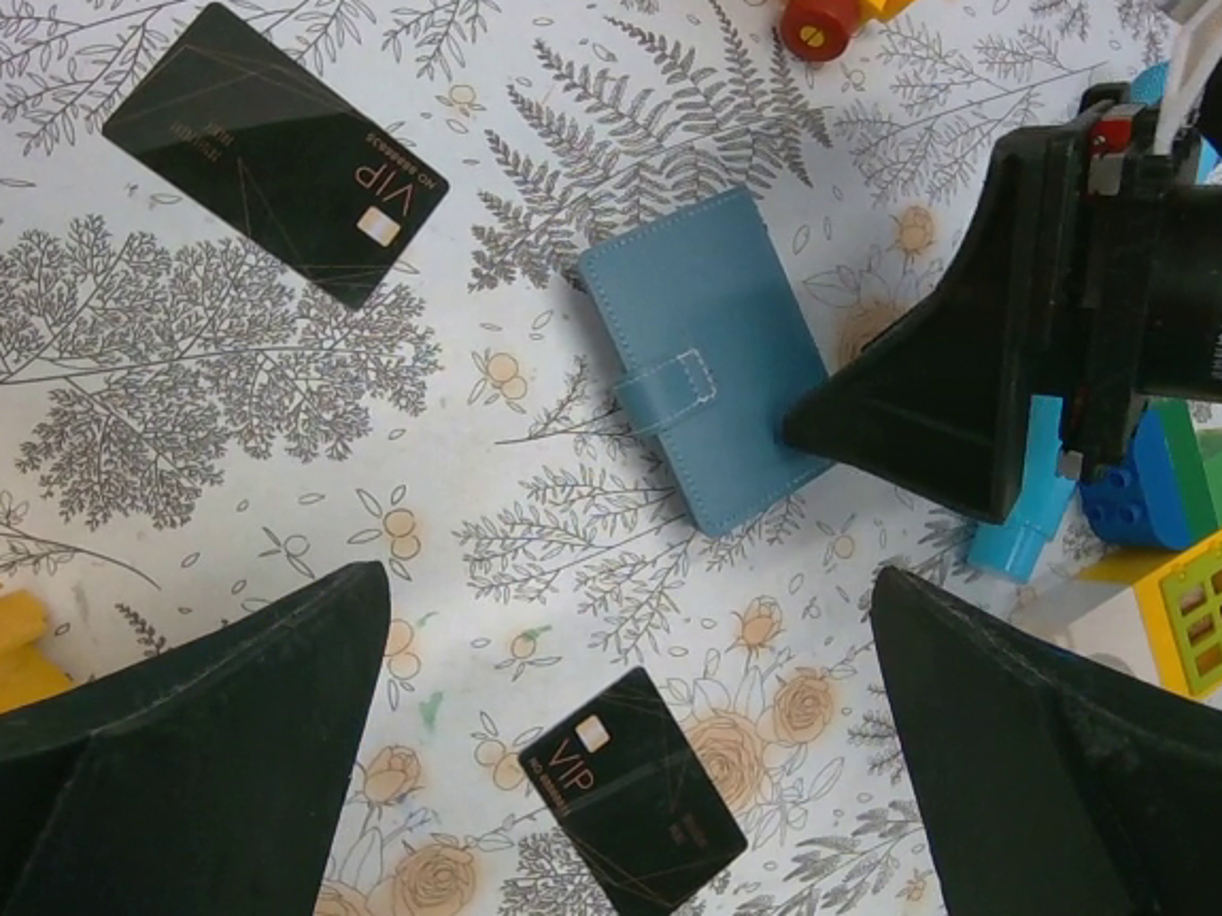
Q1. Is the width of the black card at pixel (232, 122) above 1 inch? (Y/N)
A1. Y

Q2. Depth reading at the slate-blue folding card holder at pixel (689, 287)? Reply in plain English.
A2. That's 10.9 inches.

